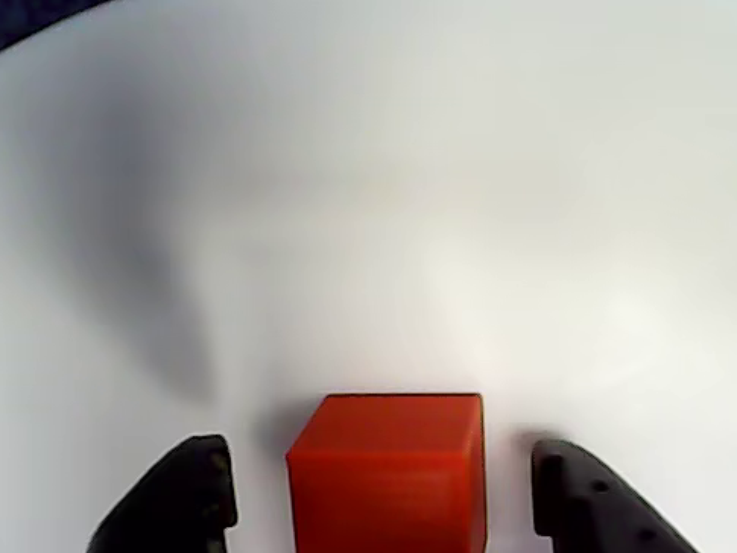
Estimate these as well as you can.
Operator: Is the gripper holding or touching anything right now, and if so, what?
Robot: Nothing, its fingers are open
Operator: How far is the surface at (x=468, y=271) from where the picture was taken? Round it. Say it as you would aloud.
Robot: eleven centimetres
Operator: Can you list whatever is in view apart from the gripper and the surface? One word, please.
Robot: Cube
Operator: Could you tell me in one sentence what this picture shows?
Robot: A red cube sits on a white surface between the two open black fingers of a gripper.
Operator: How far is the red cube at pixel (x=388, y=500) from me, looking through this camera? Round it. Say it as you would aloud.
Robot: ten centimetres
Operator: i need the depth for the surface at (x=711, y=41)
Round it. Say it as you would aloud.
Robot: eight centimetres
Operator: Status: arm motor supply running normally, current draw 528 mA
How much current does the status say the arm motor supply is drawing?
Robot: 528 mA
